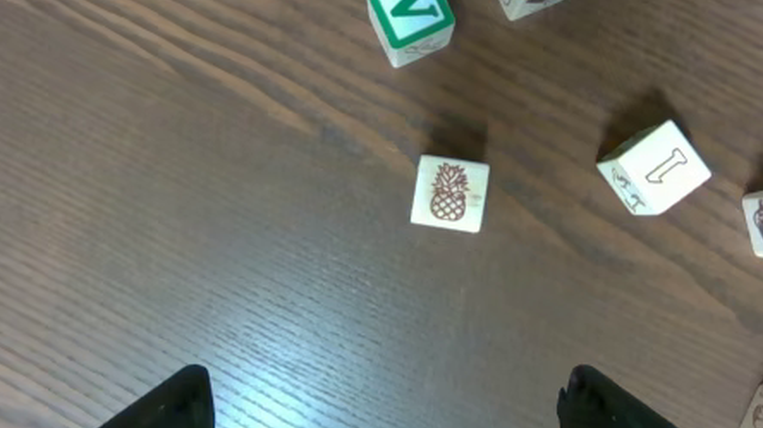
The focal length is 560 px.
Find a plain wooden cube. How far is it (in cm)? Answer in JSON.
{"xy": [655, 169], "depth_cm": 23.7}
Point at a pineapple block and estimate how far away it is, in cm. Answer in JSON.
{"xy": [452, 179], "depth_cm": 23.9}
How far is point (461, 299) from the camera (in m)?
0.268
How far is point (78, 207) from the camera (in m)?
0.275
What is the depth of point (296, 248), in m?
0.272
